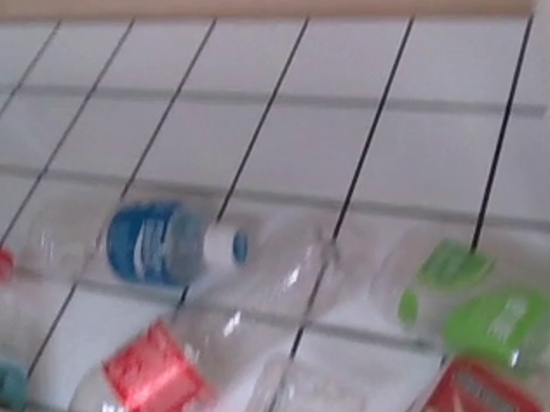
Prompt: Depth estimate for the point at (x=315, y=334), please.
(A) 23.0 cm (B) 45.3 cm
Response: B

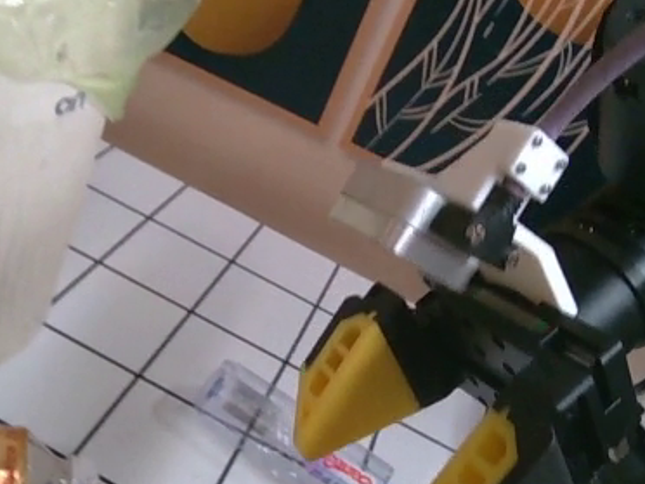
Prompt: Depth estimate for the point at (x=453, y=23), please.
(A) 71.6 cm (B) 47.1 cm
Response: A

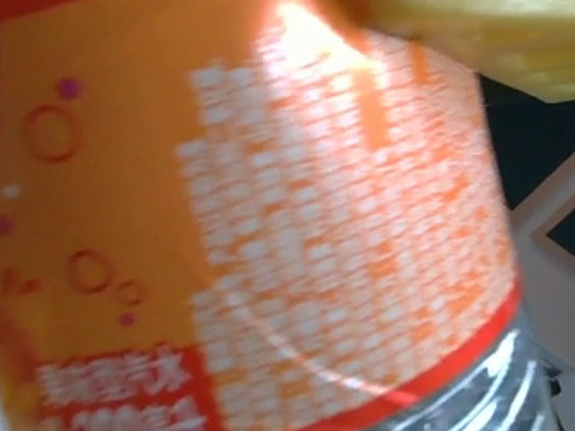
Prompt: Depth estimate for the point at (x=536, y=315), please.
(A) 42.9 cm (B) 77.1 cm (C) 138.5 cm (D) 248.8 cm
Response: B

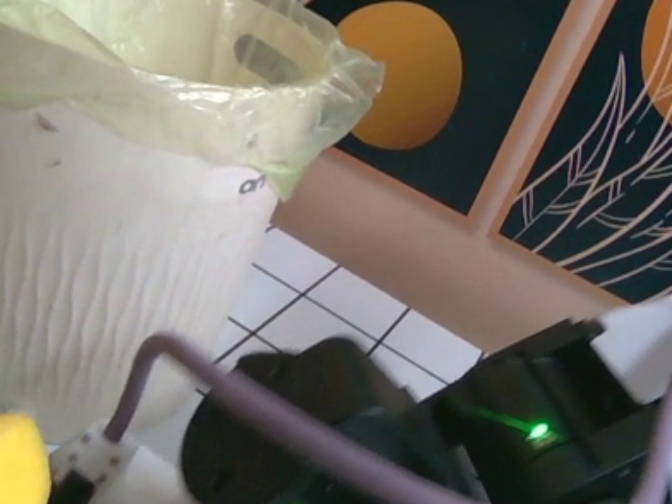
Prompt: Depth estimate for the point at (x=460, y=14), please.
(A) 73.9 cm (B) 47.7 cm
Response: A

